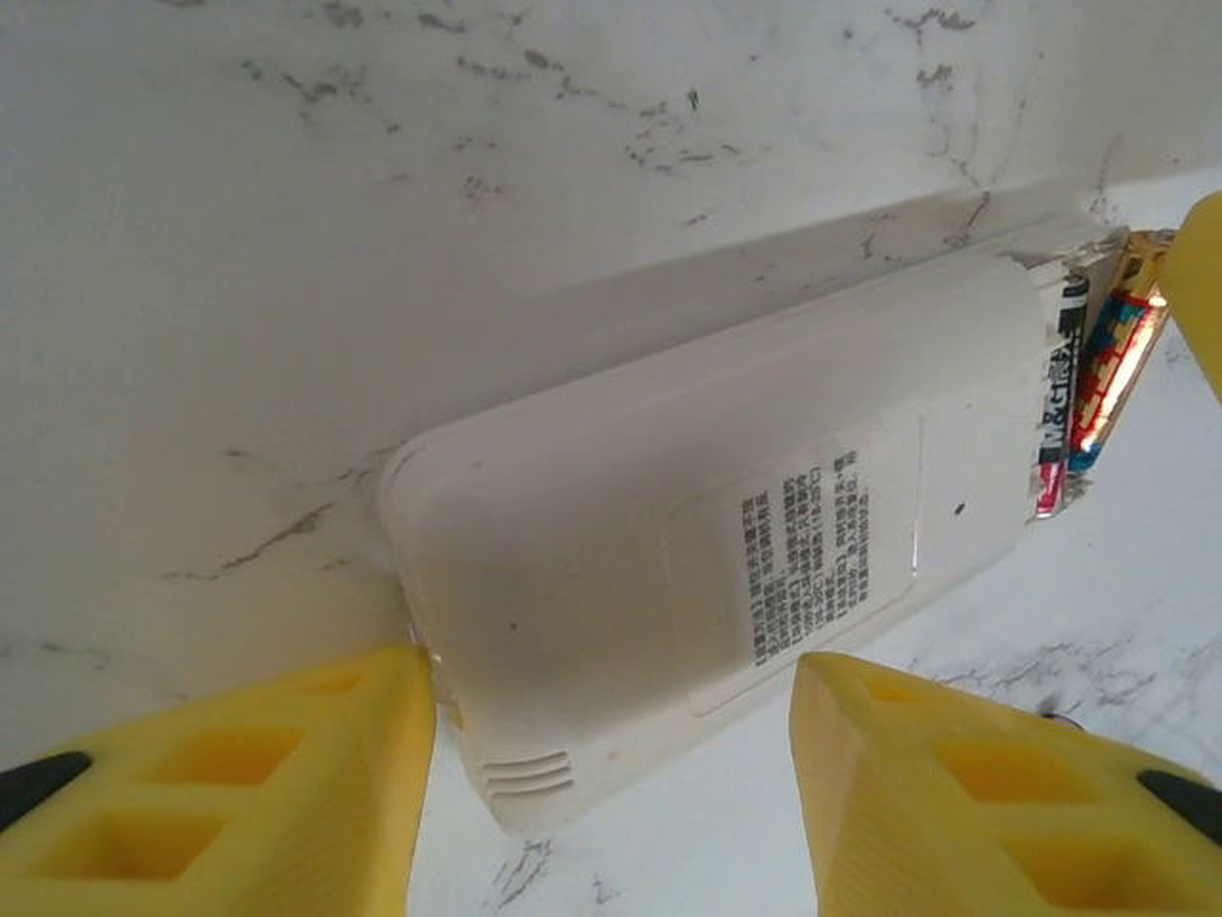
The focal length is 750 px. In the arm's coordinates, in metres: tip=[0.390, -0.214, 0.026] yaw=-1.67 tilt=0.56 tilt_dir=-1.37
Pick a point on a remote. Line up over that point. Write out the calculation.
Remote: pixel (726, 574)
Spot straight below the gripper: (616, 688)
Offset right in the image ~ 0.013 m
Offset up in the image ~ 0.015 m
Image right, in the arm's axes = (cos(yaw), sin(yaw)) = (cos(-1.67), sin(-1.67)) = (-0.099, -0.995)
Image up, in the arm's axes = (-sin(yaw), cos(yaw)) = (0.995, -0.099)
Move = offset right * image right + offset up * image up = 0.013 * (-0.099, -0.995) + 0.015 * (0.995, -0.099) = (0.014, -0.014) m
Target = tip + move = (0.390, -0.214) + (0.014, -0.014) = (0.404, -0.228) m
Length of the move = sqrt(0.014**2 + (-0.014)**2) = 0.01980 m
Lined up before the move (within 0.02 m)? 0.01980 < 0.02, so yes
